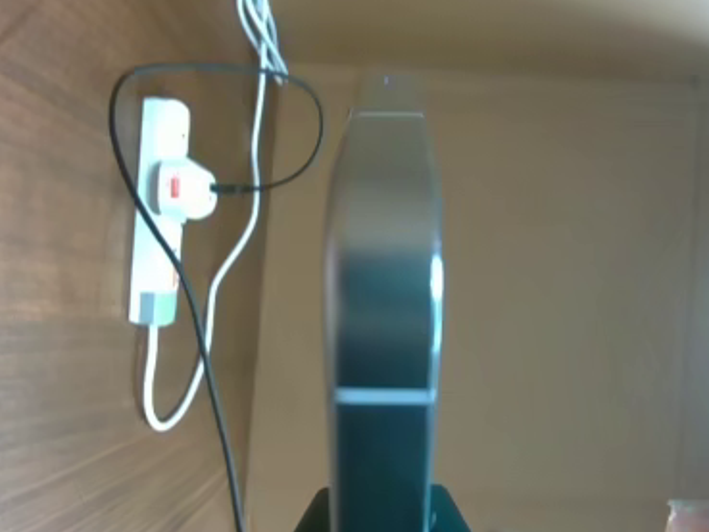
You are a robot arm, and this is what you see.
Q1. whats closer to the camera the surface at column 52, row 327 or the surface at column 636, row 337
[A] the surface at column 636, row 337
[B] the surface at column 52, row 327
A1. B

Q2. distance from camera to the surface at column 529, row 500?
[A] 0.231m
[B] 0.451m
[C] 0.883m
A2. C

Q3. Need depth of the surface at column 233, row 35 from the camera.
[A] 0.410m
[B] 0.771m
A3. B

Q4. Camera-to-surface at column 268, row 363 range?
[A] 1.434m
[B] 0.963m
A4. B

